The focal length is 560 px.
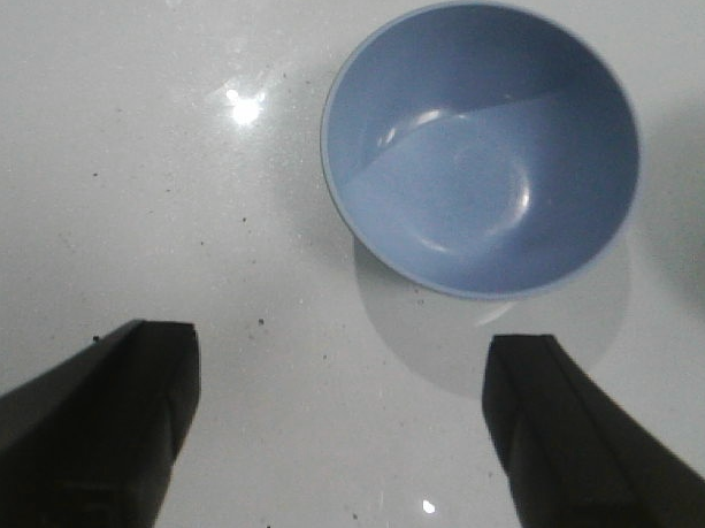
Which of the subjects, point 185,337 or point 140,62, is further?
point 140,62

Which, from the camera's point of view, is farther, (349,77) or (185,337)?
(349,77)

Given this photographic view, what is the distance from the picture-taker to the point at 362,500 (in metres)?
0.255

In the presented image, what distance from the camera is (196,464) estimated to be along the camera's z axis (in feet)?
0.846

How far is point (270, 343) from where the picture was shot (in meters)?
0.271

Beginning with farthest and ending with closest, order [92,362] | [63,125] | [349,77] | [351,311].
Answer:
[63,125] > [351,311] > [349,77] > [92,362]

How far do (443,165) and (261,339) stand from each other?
5.01 inches

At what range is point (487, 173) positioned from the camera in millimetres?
289

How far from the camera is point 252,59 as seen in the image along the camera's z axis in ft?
1.011

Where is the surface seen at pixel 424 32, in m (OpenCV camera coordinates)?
(0.034, -0.108, 0.260)

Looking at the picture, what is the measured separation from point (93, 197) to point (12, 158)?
0.165 ft

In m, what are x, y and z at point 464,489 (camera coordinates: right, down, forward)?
(0.049, 0.099, 0.256)

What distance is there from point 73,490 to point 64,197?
0.820 feet

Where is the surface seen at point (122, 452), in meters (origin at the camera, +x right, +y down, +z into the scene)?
(-0.031, 0.026, 0.078)

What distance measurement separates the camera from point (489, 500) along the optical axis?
0.255 metres

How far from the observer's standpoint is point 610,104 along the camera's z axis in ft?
0.810

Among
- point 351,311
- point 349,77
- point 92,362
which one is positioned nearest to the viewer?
point 92,362

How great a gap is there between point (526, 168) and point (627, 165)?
0.186 ft

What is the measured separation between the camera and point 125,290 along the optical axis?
27.6 cm

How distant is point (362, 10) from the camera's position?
12.48 inches

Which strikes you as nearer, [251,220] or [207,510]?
[207,510]

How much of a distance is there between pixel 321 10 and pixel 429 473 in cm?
25.0

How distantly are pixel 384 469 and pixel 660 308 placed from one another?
0.500 ft
